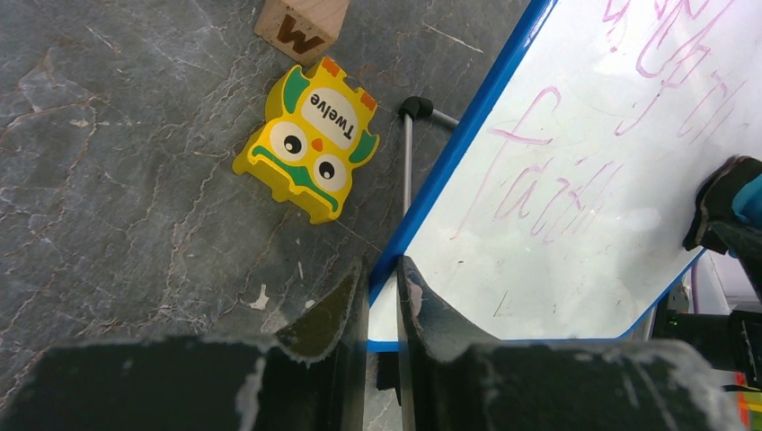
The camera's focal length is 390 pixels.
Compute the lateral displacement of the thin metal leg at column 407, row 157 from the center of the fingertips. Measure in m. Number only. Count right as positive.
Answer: 0.015
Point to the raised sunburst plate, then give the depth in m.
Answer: Raised sunburst plate not found.
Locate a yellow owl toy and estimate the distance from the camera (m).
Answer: column 306, row 142, 0.170 metres
